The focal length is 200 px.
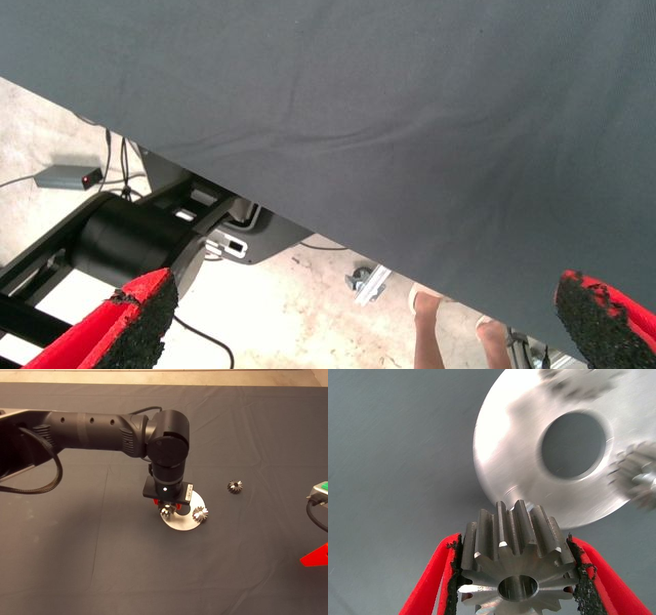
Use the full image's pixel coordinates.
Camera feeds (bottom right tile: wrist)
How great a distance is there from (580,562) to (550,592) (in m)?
0.018

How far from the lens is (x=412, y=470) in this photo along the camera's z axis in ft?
0.502

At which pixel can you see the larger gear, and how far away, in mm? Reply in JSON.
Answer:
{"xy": [519, 569], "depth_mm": 75}

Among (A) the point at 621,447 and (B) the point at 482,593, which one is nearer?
(B) the point at 482,593

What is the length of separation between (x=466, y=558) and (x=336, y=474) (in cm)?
13.9

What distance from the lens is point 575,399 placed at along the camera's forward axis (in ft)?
0.426

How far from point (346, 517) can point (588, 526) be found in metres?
0.215

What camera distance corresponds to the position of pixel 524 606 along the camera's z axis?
8.4 centimetres

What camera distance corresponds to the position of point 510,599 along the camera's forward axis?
8.2 cm

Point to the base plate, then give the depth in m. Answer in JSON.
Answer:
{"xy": [512, 445], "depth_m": 0.141}

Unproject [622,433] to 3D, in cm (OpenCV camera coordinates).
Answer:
(9.1, -4.4, 14.2)

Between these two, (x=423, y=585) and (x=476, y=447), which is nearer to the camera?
(x=423, y=585)

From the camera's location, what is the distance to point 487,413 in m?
0.131

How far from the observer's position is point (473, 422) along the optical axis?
13.9 centimetres

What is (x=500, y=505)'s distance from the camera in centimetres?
8.9

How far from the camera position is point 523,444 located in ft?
0.462

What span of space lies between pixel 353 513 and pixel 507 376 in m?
0.161

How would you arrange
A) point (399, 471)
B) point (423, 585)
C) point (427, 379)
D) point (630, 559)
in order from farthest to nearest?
point (630, 559) > point (399, 471) > point (427, 379) > point (423, 585)

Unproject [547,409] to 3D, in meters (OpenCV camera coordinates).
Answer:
(0.034, -0.056, 0.131)
